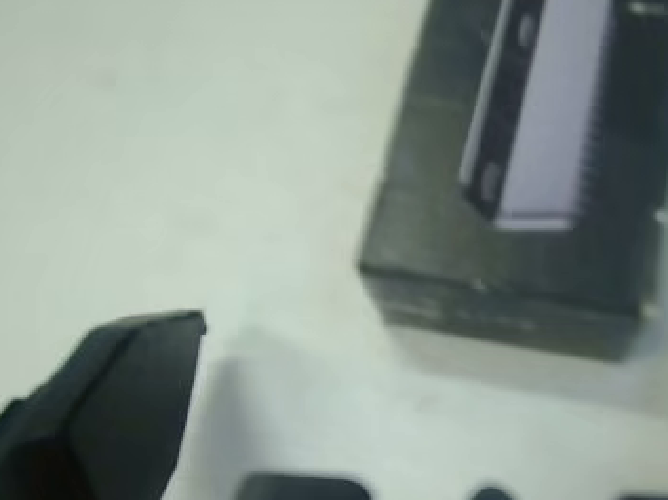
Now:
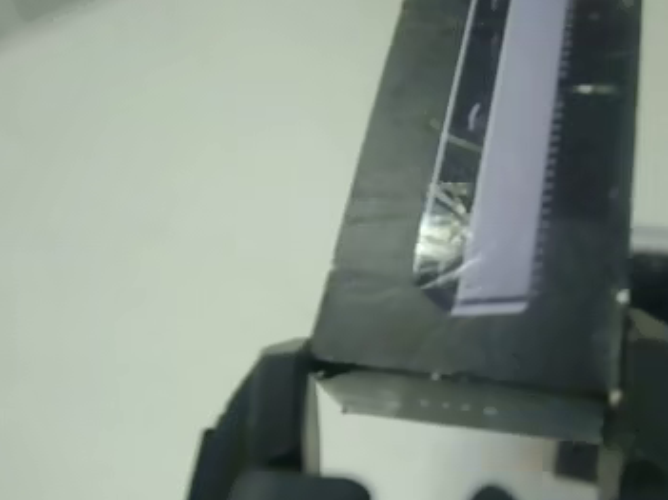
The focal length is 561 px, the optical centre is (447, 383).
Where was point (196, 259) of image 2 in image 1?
[6, 46]
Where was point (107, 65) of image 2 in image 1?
out of view
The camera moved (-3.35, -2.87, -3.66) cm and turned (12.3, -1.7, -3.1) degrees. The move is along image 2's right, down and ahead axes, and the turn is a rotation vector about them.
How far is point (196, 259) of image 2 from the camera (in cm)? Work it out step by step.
Match in image 1: (6, 46)
Lens distortion: too large to triangulate
Depth ~ 27.7 cm
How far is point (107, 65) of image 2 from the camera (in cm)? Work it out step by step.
Match in image 1: out of view, so can't triangulate
Depth ~ 45.8 cm
